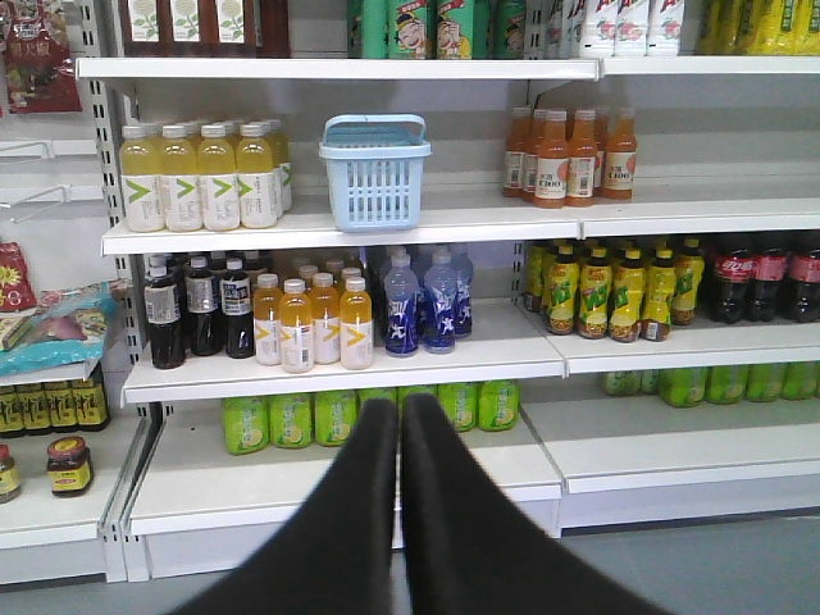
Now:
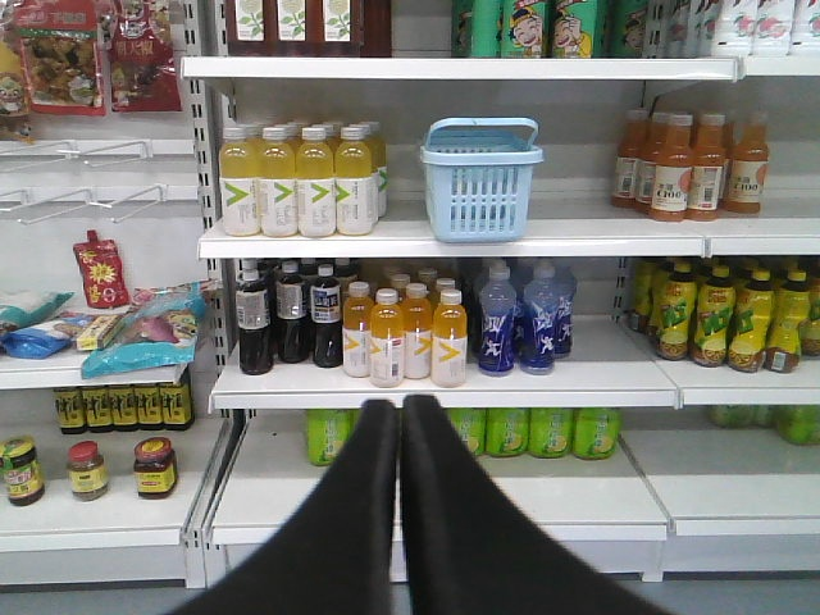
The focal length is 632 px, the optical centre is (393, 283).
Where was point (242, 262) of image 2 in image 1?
[151, 259]
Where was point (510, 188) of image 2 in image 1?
[403, 180]
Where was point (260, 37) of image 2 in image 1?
[156, 39]
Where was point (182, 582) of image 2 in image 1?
[102, 576]
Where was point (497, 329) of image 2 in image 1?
[401, 313]
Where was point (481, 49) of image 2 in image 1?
[371, 50]
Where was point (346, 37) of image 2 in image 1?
[240, 39]
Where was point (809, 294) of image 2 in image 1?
[674, 269]
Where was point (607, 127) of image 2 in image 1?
[497, 123]
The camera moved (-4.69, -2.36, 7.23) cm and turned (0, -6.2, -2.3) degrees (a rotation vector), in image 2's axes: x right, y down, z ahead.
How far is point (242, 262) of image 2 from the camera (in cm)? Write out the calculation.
Same point in image 1: (151, 259)
Lens distortion: small
With the camera's turn undone = (151, 259) rotated by (0, 6.2, 2.3) degrees = (228, 252)
Parallax in x = 228 − 242 = -14 px
Pixels from centre = 228 − 393 = -165 px
Depth = (focal length × move right − pixels from centre × move ahead) ÷ parallax = (632 × (-4.69) − (-165) × 7.23) ÷ (-14) = (-2964.08 − (-1192.95)) ÷ (-14) = -1771.13 ÷ (-14) = 126.5 cm
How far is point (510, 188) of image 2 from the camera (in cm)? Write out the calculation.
Same point in image 1: (403, 180)
Lens distortion: small
With the camera's turn undone = (403, 180) rotated by (0, 6.2, 2.3) degrees = (476, 181)
Parallax in x = 476 − 510 = -34 px
Pixels from centre = 476 − 393 = 83 px
Depth = (focal length × move right − pixels from centre × move ahead) ÷ parallax = (632 × (-4.69) − 83 × 7.23) ÷ (-34) = (-2964.08 − 600.09) ÷ (-34) = -3564.17 ÷ (-34) = 104.8 cm
